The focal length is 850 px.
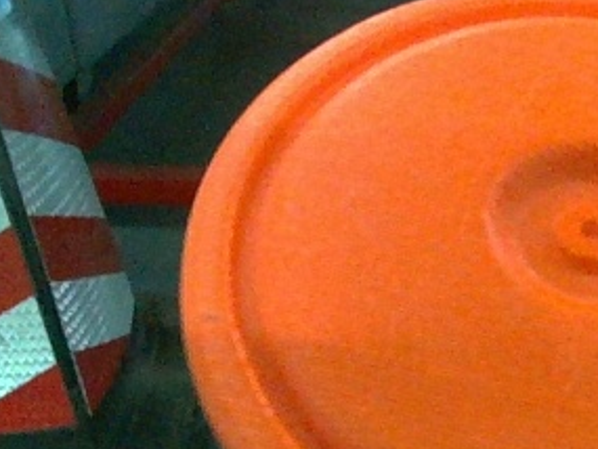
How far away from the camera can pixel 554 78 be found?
6.1 centimetres

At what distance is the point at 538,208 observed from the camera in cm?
5.9

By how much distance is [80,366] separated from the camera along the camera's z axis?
76.6 centimetres

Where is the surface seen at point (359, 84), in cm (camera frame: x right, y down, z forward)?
(0.5, -1.1, 6.4)

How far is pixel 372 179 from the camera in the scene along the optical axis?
0.200 feet

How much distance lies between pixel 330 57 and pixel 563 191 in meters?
0.020

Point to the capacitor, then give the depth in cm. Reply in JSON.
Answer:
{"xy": [592, 336], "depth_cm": 5.9}

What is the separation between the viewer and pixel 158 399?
857 millimetres

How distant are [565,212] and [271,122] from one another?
0.074 ft

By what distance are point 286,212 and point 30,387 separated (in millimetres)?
741

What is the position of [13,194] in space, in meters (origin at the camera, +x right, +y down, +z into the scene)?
(-0.216, -0.023, 0.691)

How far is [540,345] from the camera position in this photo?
0.060 m

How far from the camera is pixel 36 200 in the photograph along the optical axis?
0.717 meters

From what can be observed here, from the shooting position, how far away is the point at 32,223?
2.330ft

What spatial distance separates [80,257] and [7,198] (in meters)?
0.110
